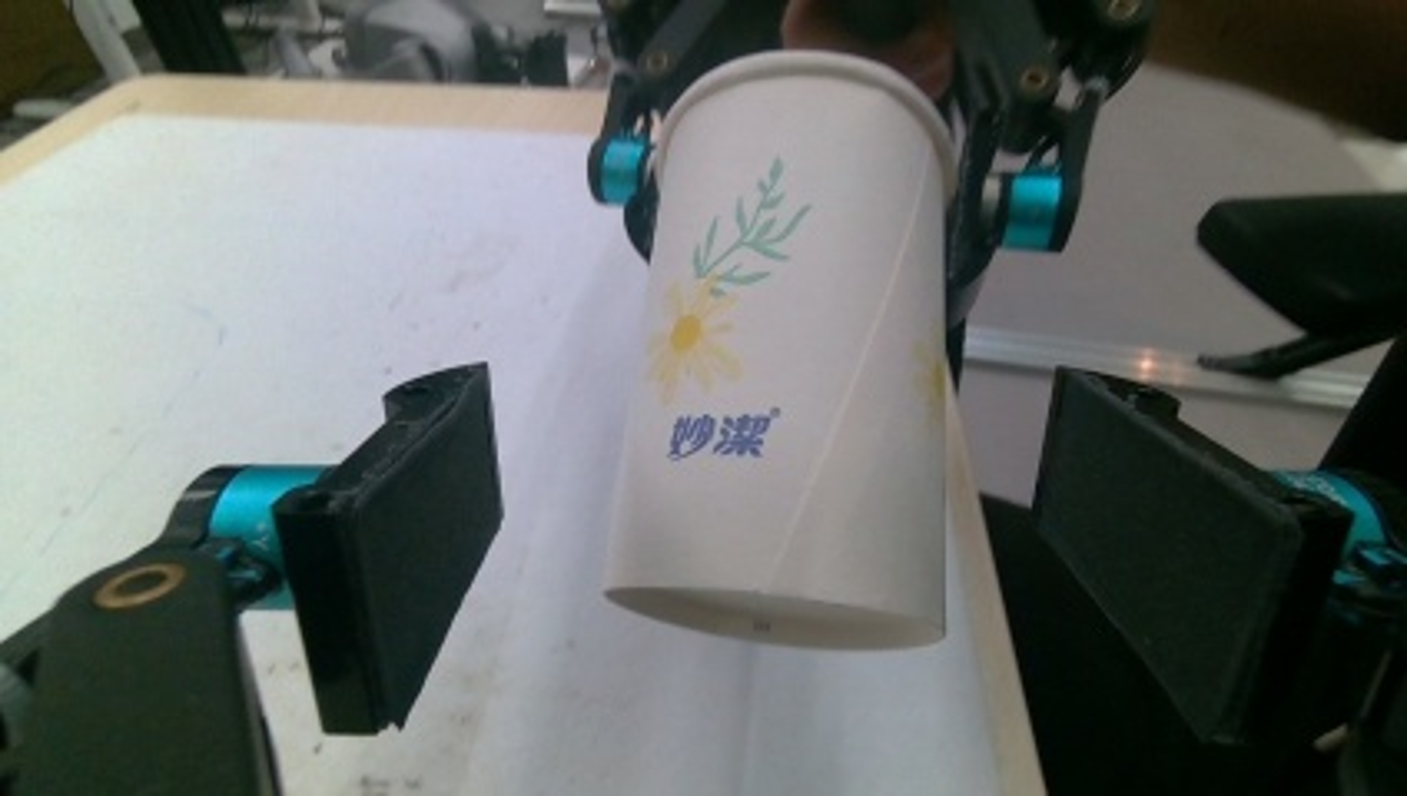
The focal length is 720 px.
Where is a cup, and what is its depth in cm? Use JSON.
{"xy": [798, 383], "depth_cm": 10.3}
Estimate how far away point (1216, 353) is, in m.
1.199
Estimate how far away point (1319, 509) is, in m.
0.064
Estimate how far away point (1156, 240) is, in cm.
144.4
